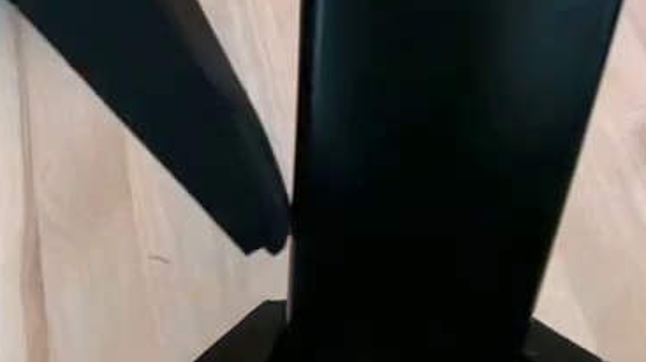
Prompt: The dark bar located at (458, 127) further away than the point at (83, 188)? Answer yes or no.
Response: no

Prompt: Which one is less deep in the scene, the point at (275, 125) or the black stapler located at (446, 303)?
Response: The black stapler located at (446, 303) is the nearer one.

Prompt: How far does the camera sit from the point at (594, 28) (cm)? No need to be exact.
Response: Maybe 6 cm.

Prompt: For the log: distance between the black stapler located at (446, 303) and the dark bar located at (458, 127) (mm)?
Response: It comes to 22 mm.

